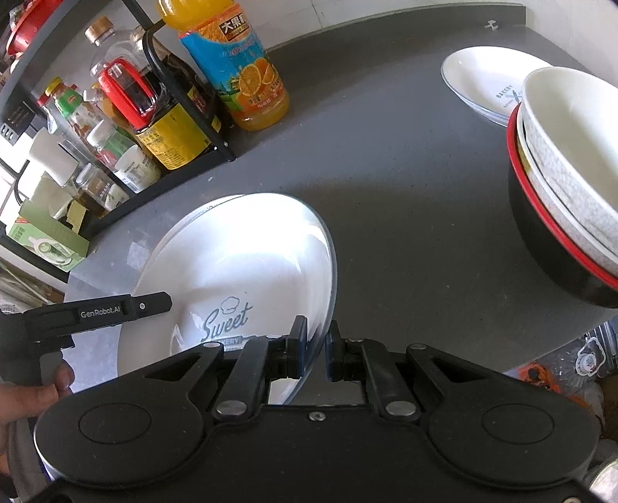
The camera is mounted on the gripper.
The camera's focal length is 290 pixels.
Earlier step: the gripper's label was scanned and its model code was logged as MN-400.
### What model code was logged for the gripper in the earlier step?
The model code logged for the gripper was MN-400.

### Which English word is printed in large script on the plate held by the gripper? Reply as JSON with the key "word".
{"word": "Sweet"}

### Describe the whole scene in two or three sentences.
A black gripper is holding a white plate over a grey countertop, with part of a person's hand visible at the left. A dark rack of bottles and jars stands at the upper left, next to a large bottle of orange drink. On the right are a stack of bowls and another white dish.

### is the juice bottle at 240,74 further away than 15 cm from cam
Yes.

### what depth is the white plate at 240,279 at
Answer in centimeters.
20.8 cm.

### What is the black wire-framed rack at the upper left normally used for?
Holding bottles and seasonings

